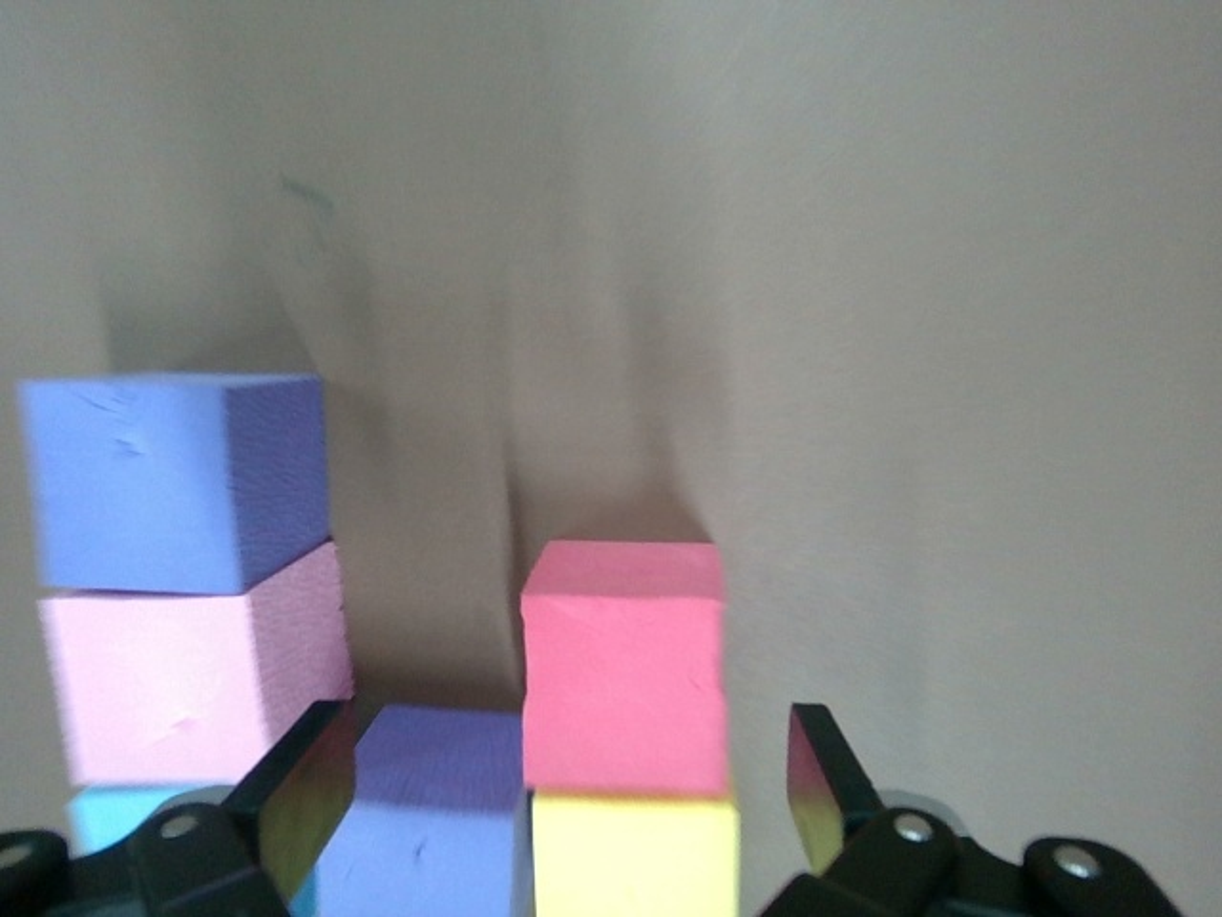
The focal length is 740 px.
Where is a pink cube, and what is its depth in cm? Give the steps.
Pixel: (625, 702)
Edges: (528, 670), (721, 667)
Size in the image = √((721 − 528)² + (670 − 667)²) = 193 px
True size ≈ 5.3 cm
Distance = focal length × true size ÷ size in the image = 740 × 5.3 ÷ 193 = 20.3 cm
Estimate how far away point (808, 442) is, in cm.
25.5
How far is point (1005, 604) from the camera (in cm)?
26.0
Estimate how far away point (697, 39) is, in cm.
23.7
